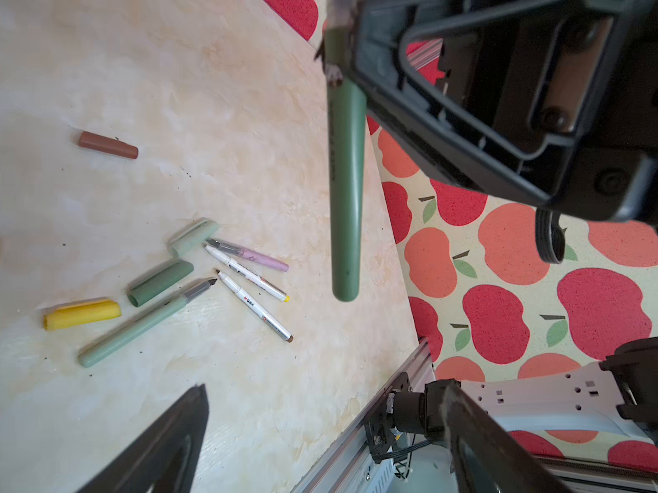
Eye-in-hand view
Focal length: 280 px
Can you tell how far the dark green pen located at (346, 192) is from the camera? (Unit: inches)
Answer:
3.4 inches
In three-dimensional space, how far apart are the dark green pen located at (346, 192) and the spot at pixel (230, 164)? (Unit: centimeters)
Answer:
30.7 centimeters
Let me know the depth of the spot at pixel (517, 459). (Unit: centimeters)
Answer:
6.5 centimeters
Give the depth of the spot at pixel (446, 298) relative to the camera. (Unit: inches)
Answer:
30.6 inches
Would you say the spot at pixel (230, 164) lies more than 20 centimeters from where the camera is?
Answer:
Yes
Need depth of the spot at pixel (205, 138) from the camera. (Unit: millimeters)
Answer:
329 millimeters
